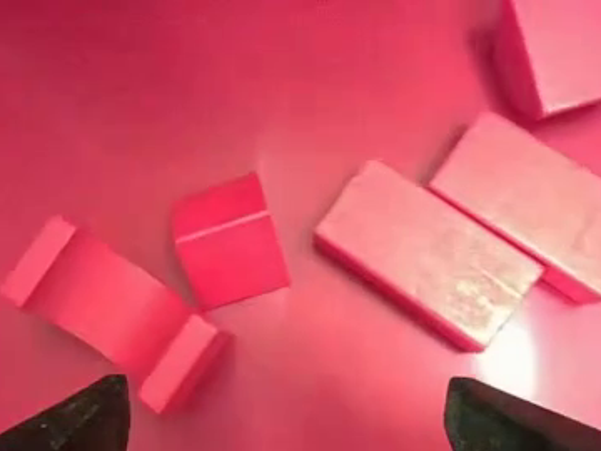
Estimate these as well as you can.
Suppose someone mistakenly exchanged the positions of the shorter red block at 229,251 and the small red block at 566,52. Would the small red block at 566,52 end up on the right or left of the shorter red block at 229,251 from this camera's view?
Left.

If the image were flipped so that up becomes down, which side of the shorter red block at 229,251 would the small red block at 566,52 be on, right or left?
Right.

If the photo is rotated 90 degrees clockwise, which ends up farther right: the small red block at 566,52 or the shorter red block at 229,251?
The small red block.

